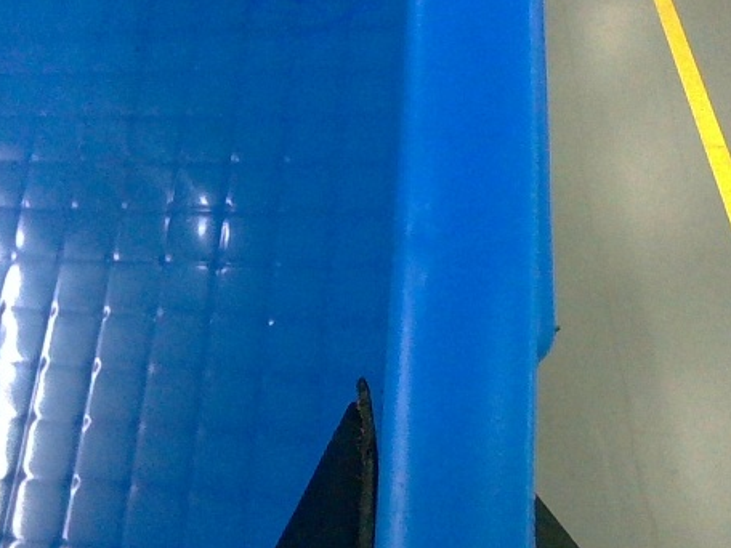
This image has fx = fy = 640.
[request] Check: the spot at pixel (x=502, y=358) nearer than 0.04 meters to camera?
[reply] No.
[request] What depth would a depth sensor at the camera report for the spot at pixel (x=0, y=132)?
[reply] Looks like 0.258 meters.
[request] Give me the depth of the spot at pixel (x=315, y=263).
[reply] The camera is 0.235 meters from the spot at pixel (x=315, y=263).
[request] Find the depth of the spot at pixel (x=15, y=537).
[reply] Looks like 0.213 meters.
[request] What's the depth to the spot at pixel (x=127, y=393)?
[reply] It's roughly 0.225 meters from the lens.
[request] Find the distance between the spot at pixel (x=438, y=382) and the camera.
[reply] Around 0.067 meters.
